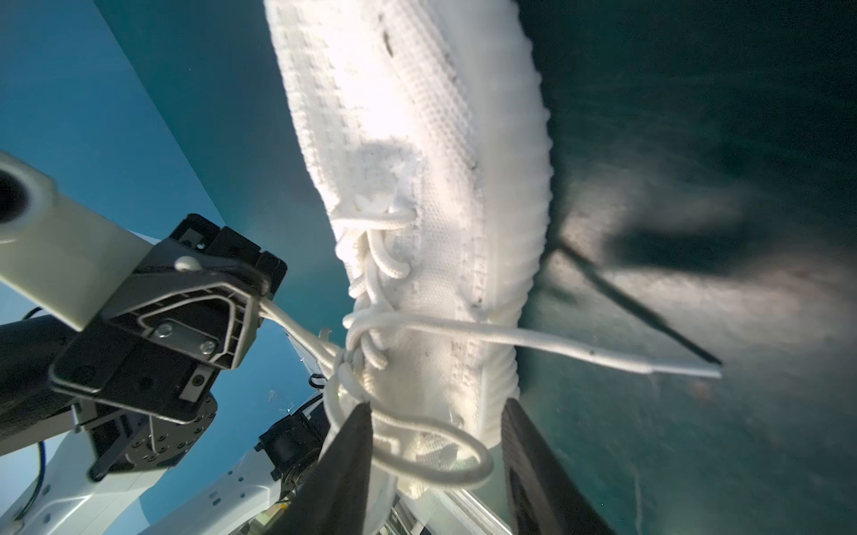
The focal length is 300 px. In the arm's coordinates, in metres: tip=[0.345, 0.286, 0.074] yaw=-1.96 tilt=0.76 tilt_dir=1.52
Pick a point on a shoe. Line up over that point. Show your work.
Shoe: pixel (412, 80)
Going straight down, the gripper lands at: (487, 346)
Error right in the image ≈ -0.032 m
Error up in the image ≈ 0.080 m
Image right, in the arm's axes = (cos(yaw), sin(yaw)) = (cos(-1.96), sin(-1.96)) = (-0.379, -0.925)
Image up, in the arm's axes = (-sin(yaw), cos(yaw)) = (0.925, -0.379)
Move = error right × image right + error up × image up = -0.032 × (-0.379, -0.925) + 0.080 × (0.925, -0.379) = (0.086, -0.001) m
Goal = tip + move = (0.345, 0.286) + (0.086, -0.001) = (0.431, 0.285) m
Distance to move = √(0.086² + (-0.001)²) = 0.086 m
Lined up before the move (within 0.02 m)? 0.086 ≥ 0.02, so no
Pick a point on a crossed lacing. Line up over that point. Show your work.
Crossed lacing: pixel (370, 220)
Going straight down, the gripper lands at: (487, 346)
Error right in the image ≈ -0.045 m
Error up in the image ≈ 0.039 m
Image right, in the arm's axes = (cos(yaw), sin(yaw)) = (cos(-1.96), sin(-1.96)) = (-0.379, -0.925)
Image up, in the arm's axes = (-sin(yaw), cos(yaw)) = (0.925, -0.379)
Move = error right × image right + error up × image up = -0.045 × (-0.379, -0.925) + 0.039 × (0.925, -0.379) = (0.053, 0.027) m
Goal = tip + move = (0.345, 0.286) + (0.053, 0.027) = (0.398, 0.313) m
Distance to move = √(0.053² + 0.027²) = 0.059 m
Lined up before the move (within 0.02 m)? 0.059 ≥ 0.02, so no
